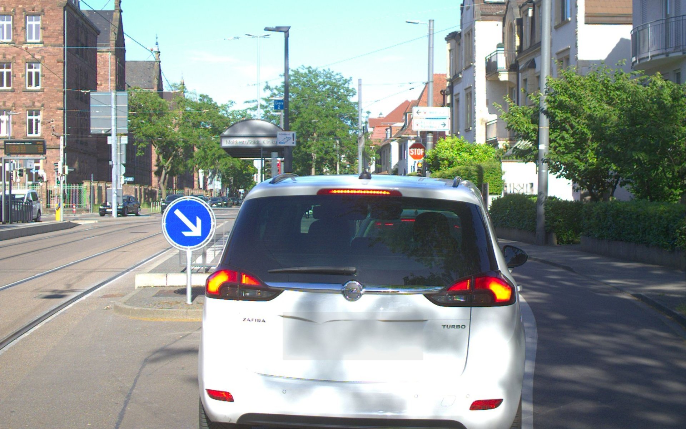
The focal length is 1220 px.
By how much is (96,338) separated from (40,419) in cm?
457

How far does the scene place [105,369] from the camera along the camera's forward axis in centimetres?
1059

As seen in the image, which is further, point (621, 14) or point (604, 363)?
point (621, 14)

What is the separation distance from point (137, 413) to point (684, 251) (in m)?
17.6

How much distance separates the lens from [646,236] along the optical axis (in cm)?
2641

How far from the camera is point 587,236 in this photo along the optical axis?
3415 centimetres

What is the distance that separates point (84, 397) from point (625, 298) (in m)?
11.4

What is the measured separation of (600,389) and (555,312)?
20.8 ft

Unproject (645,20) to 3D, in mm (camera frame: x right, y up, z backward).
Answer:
(10156, 6295, -40864)

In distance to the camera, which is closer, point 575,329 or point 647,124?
point 575,329

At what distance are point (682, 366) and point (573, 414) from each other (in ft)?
9.96

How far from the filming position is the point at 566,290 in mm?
20144

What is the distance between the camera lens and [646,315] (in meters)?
16.1

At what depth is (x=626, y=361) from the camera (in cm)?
1181

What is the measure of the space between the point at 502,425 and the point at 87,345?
6.86m

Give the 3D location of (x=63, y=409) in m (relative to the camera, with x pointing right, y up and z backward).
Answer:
(-1.96, -1.40, -8.63)

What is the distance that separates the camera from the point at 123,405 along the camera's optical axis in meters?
8.78

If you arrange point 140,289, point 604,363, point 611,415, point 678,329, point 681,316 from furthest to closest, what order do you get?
point 140,289 > point 681,316 > point 678,329 > point 604,363 > point 611,415

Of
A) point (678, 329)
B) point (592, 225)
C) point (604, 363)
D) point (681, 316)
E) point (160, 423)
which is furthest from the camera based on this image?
point (592, 225)

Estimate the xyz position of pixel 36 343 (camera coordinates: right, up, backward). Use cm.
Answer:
(-308, -134, -1240)

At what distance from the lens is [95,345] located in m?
12.3

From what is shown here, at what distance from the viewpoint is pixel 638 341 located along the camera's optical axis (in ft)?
43.5

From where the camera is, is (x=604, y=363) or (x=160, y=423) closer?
(x=160, y=423)
